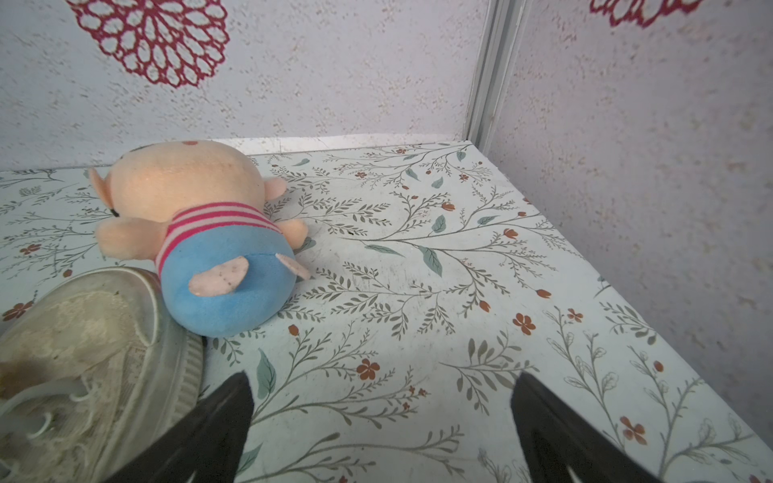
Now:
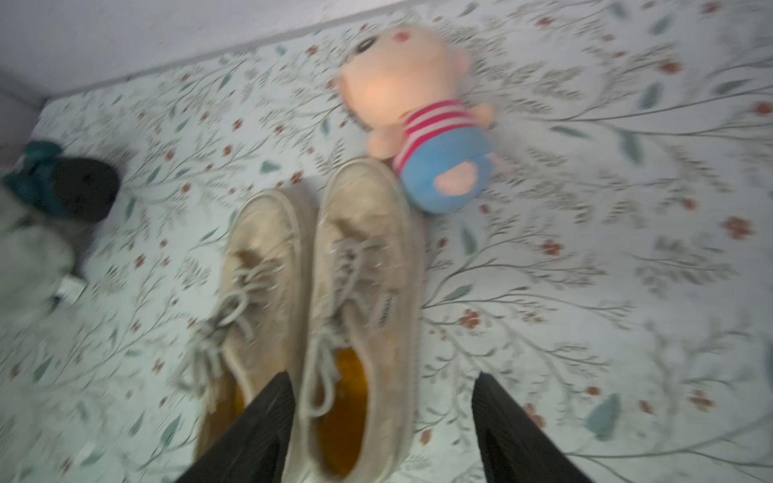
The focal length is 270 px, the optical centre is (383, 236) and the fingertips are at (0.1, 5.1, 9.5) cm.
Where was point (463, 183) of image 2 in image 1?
[227, 280]
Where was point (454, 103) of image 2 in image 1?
[247, 207]
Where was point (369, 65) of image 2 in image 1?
[137, 158]
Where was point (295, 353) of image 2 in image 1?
out of view
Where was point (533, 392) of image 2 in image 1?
out of view
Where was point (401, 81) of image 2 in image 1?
[175, 177]
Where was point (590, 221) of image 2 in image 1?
[406, 331]
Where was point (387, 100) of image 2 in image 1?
[154, 194]
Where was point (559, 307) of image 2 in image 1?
[378, 458]
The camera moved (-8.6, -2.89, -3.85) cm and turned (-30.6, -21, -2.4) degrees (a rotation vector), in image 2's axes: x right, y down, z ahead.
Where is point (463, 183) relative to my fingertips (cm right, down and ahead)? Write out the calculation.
In image 1: (227, 280)
Lens distortion: small
With the camera's turn undone = (227, 280) rotated by (30.6, 21, 2.4) degrees = (338, 128)
Shift in x = 338 - 463 = -125 px
Pixels from centre = 338 - 383 = -45 px
Depth = (focal length * move right - pixels from centre * move ahead) / shift = (270 * (-8.6) - (-45) * (-3.85)) / (-125) = (-2322 - 173.25) / (-125) = -2495.25 / (-125) = 20.0 cm
Right of the camera: about 5.9 cm
Down from the camera: about -3.7 cm
From the fingertips = (right, down, depth) - fingertips = (5.9, -3.7, 20.0) - (0.1, 5.1, 9.5) = (5.8, -8.8, 10.5) cm
If I closed now, would that point be between the fingertips? no
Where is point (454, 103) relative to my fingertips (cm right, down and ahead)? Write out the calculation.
In image 1: (247, 207)
Lens distortion: small
With the camera's turn undone = (247, 207) rotated by (30.6, 21, 2.4) degrees = (346, 43)
Shift in x = 346 - 454 = -108 px
Pixels from centre = 346 - 383 = -37 px
Depth = (focal length * move right - pixels from centre * move ahead) / shift = (270 * (-8.6) - (-37) * (-3.85)) / (-108) = (-2322 - 142.45) / (-108) = -2464.45 / (-108) = 22.8 cm
Right of the camera: about 6.0 cm
Down from the camera: about -10.5 cm
From the fingertips = (right, down, depth) - fingertips = (6.0, -10.5, 22.8) - (0.1, 5.1, 9.5) = (5.9, -15.6, 13.3) cm
If I closed now, would that point be between the fingertips? no
